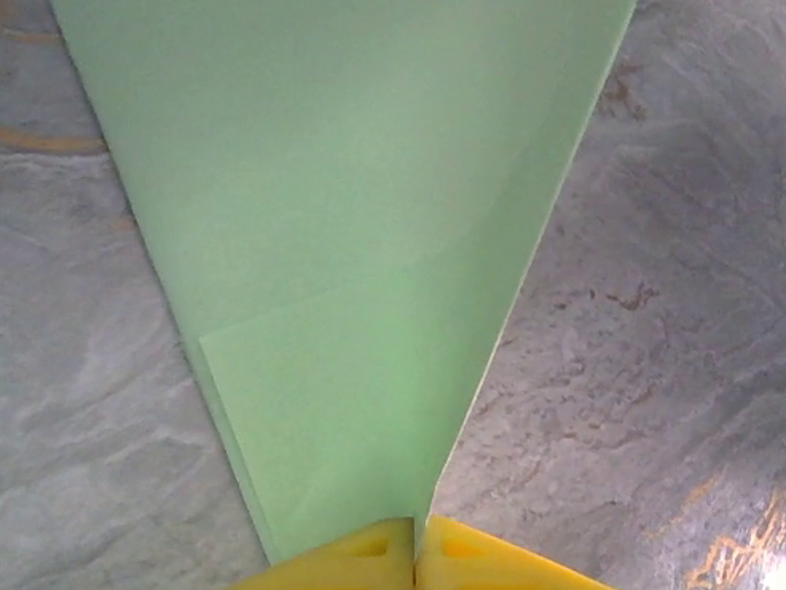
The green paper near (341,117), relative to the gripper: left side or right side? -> left
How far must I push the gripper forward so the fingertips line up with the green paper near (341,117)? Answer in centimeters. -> approx. 4.7cm
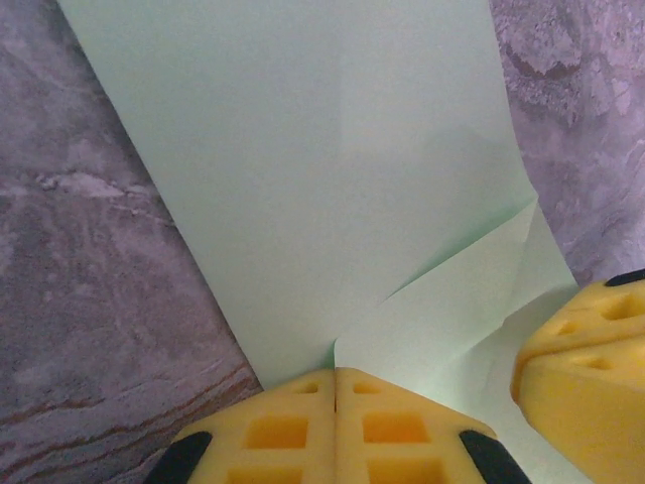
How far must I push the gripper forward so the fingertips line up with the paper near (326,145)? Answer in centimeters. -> approx. 1.7cm
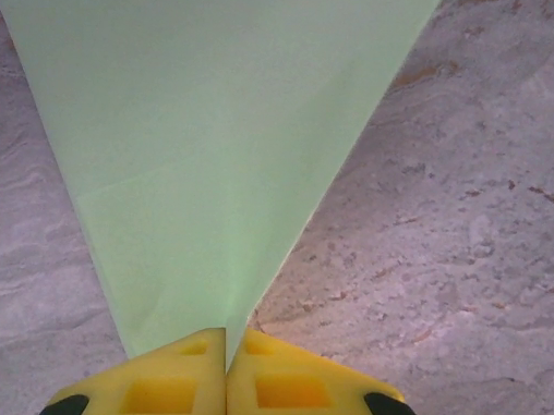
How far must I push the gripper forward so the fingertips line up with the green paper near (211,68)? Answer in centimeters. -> approx. 3.4cm
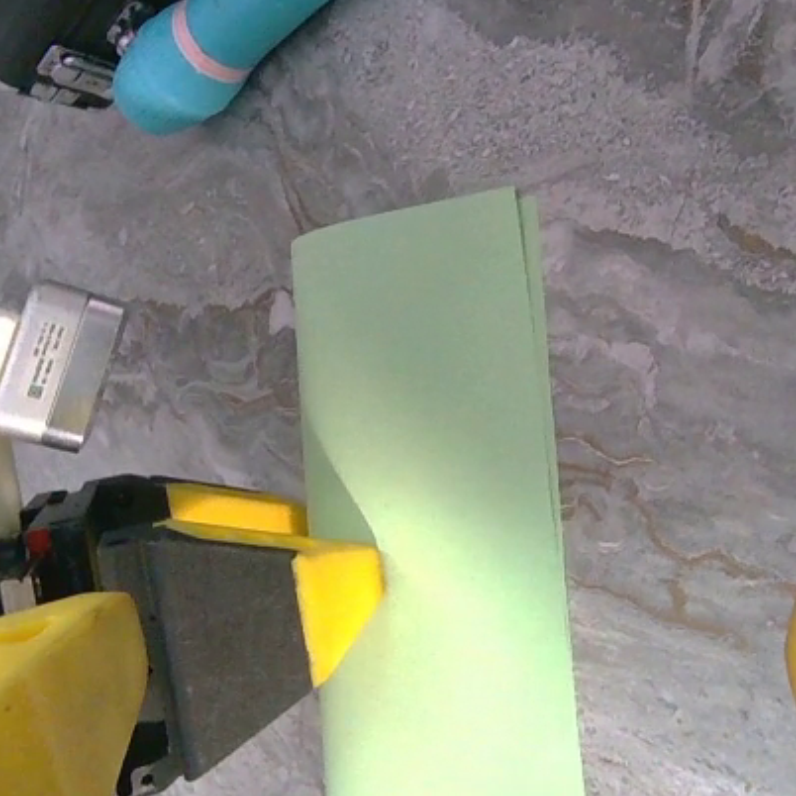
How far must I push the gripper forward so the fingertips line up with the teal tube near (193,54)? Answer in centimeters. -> approx. 25.6cm
